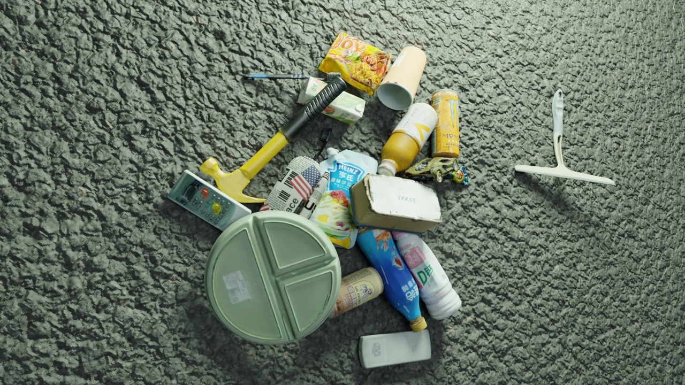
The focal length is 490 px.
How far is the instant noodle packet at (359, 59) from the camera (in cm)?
98.9
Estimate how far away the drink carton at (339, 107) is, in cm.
95.7
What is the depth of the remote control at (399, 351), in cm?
93.0
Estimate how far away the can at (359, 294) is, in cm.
89.3
